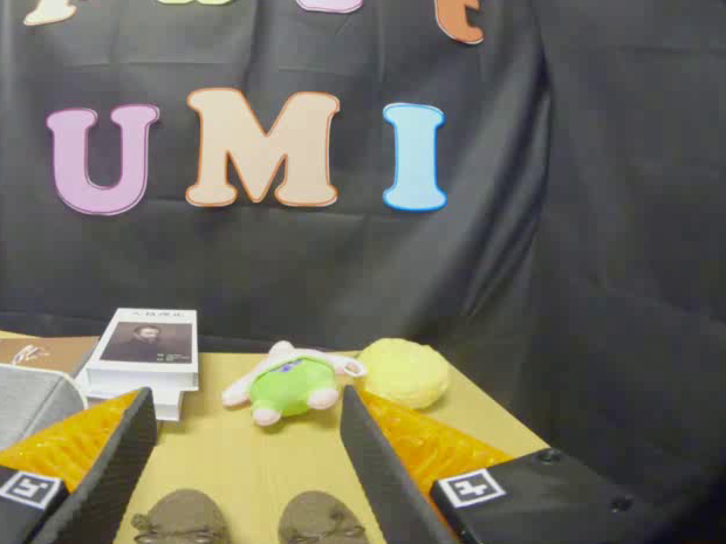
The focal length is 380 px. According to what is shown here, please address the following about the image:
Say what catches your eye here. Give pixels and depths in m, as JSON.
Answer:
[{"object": "light wooden table", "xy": [251, 448], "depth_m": 0.468}]

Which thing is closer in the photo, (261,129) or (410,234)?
(261,129)

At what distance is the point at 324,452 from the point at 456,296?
698 mm

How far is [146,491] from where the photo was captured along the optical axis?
332 mm

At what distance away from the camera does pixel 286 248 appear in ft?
3.072

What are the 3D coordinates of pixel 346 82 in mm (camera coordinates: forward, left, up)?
(889, 16, 560)

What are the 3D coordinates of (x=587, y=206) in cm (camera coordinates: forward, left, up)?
(95.2, -65.9, 19.0)

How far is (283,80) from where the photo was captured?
0.843 meters

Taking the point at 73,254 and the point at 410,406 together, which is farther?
the point at 73,254

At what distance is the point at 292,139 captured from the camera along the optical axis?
883 millimetres

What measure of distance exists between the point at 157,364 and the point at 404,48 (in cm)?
105.6

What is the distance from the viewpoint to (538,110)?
1.048m

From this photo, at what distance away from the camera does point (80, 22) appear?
61.2 centimetres

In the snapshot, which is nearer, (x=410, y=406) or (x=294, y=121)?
(x=410, y=406)

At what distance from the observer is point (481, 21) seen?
0.955 metres

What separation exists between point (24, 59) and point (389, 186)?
1.114 m

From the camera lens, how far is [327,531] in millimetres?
271

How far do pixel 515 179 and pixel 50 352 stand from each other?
1246 mm
